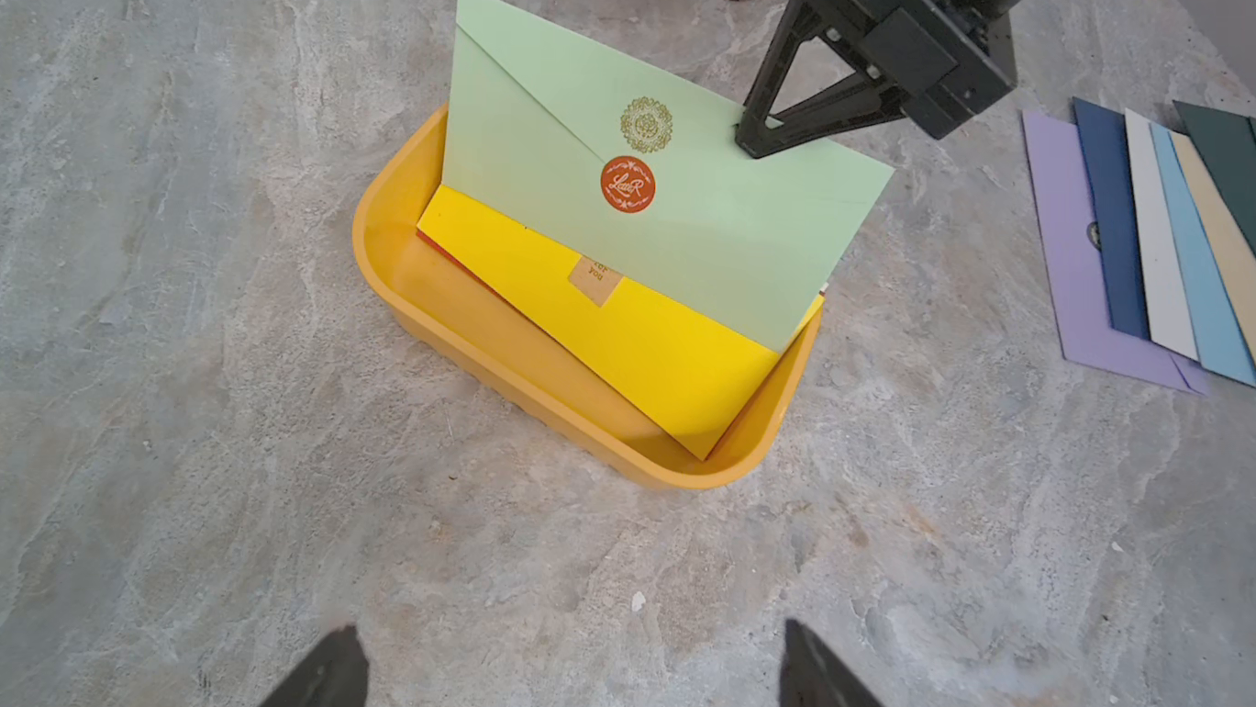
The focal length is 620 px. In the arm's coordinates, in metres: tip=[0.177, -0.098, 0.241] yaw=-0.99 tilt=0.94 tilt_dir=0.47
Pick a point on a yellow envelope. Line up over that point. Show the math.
Yellow envelope: pixel (625, 342)
Going straight down, the gripper lands at: (505, 632)
Gap right in the picture ≈ 0.059 m
Gap up in the picture ≈ 0.138 m
Picture right, in the arm's axes = (cos(yaw), sin(yaw)) = (cos(-0.99), sin(-0.99)) = (0.549, -0.836)
Picture up, in the arm's axes = (-sin(yaw), cos(yaw)) = (0.836, 0.549)
Move = gap right · picture right + gap up · picture up = 0.059 · (0.549, -0.836) + 0.138 · (0.836, 0.549) = (0.148, 0.026) m
Target = tip + move = (0.177, -0.098) + (0.148, 0.026) = (0.325, -0.072) m
Length of the move = √(0.148² + 0.026²) = 0.150 m
Lined up already (within 0.02 m)? 0.150 ≥ 0.02, so no
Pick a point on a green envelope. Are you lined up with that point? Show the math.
Green envelope: pixel (671, 218)
Going straight down, the gripper lands at: (505, 632)
Gap right in the picture ≈ 0.072 m
Gap up in the picture ≈ 0.181 m
Picture right, in the arm's axes = (cos(yaw), sin(yaw)) = (cos(-0.99), sin(-0.99)) = (0.549, -0.836)
Picture up, in the arm's axes = (-sin(yaw), cos(yaw)) = (0.836, 0.549)
Move = gap right · picture right + gap up · picture up = 0.072 · (0.549, -0.836) + 0.181 · (0.836, 0.549) = (0.191, 0.039) m
Target = tip + move = (0.177, -0.098) + (0.191, 0.039) = (0.368, -0.059) m
Length of the move = √(0.191² + 0.039²) = 0.195 m
Lined up (within 0.02 m)? 0.195 ≥ 0.02, so no
